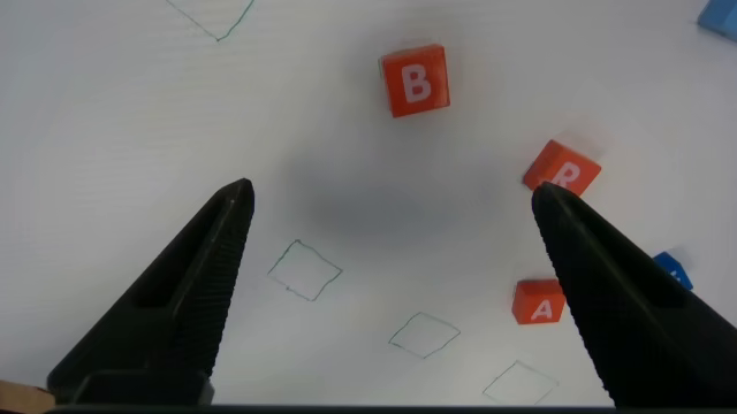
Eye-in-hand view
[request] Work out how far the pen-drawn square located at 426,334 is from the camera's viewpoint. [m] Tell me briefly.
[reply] In this image, the depth of the pen-drawn square located at 426,334 is roughly 0.290 m.
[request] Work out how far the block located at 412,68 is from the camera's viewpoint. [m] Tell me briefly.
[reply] In this image, the depth of the block located at 412,68 is roughly 0.179 m.
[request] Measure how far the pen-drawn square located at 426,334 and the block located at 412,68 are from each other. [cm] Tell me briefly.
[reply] From the pen-drawn square located at 426,334 to the block located at 412,68 it is 20.2 cm.
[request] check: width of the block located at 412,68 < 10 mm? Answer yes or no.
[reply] No
